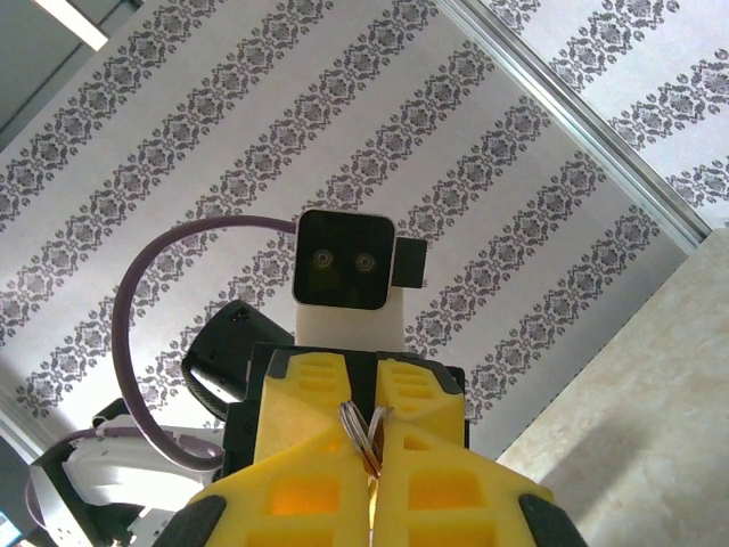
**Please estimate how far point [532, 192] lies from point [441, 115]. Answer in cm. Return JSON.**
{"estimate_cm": 20.5}

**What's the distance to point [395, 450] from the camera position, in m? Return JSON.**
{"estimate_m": 0.077}

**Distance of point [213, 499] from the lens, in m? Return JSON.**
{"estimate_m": 0.063}

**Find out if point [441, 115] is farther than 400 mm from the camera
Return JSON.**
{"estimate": true}

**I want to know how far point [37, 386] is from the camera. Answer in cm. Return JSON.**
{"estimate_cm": 74.4}

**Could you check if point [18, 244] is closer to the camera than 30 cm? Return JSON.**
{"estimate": false}

